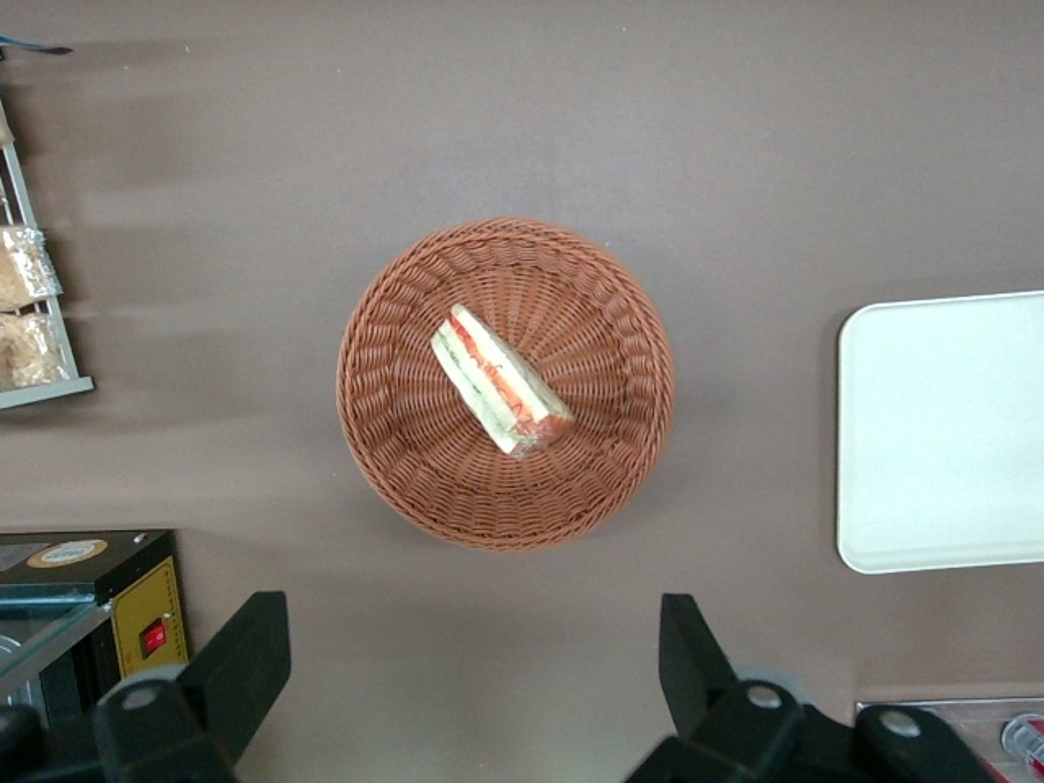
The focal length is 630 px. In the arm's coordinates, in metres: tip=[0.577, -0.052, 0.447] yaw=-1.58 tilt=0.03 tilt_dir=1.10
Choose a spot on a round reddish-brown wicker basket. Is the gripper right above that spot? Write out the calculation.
Round reddish-brown wicker basket: at (374, 426)
Where the gripper would land: (521, 405)
Error right in the image ≈ -0.138 m
Error up in the image ≈ -0.033 m
Image right, in the arm's axes = (cos(yaw), sin(yaw)) = (cos(-1.58), sin(-1.58)) = (-0.009, -1.000)
Image up, in the arm's axes = (-sin(yaw), cos(yaw)) = (1.000, -0.009)
Move = error right × image right + error up × image up = -0.138 × (-0.009, -1.000) + (-0.033) × (1.000, -0.009) = (-0.032, 0.138) m
Goal = tip + move = (0.577, -0.052) + (-0.032, 0.138) = (0.545, 0.086) m
Distance to move = √((-0.032)² + 0.138²) = 0.142 m
Lined up (within 0.02 m)? 0.142 ≥ 0.02, so no
